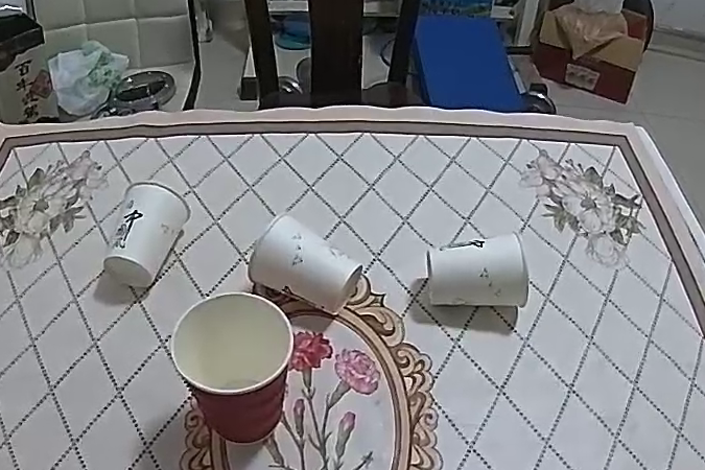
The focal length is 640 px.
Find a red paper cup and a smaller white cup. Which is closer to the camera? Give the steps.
Red paper cup: at (229, 348), depth ≈ 47.8 cm
Smaller white cup: at (154, 216), depth ≈ 61.5 cm
Comparison: 47.8 < 61.5
Closer: red paper cup
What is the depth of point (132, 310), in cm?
61.4
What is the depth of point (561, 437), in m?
0.540
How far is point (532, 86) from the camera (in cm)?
215.5
